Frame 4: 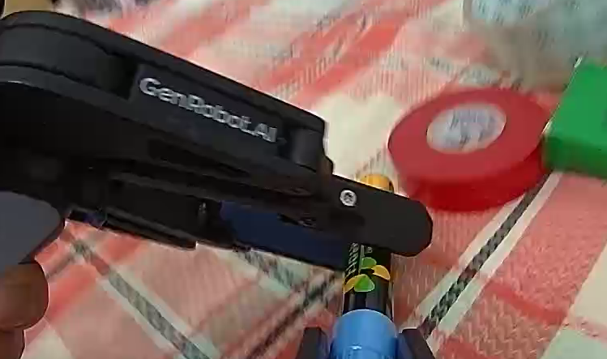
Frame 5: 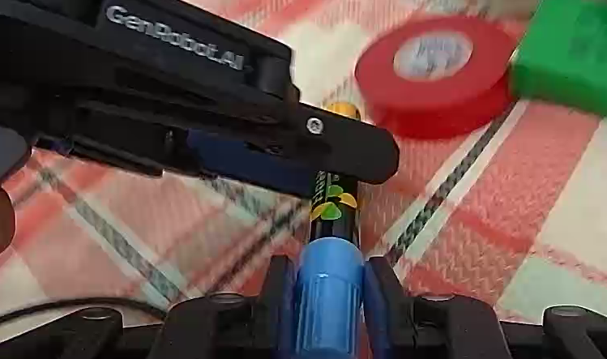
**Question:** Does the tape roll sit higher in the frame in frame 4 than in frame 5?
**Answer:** no

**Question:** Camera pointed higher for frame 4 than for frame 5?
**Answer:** yes

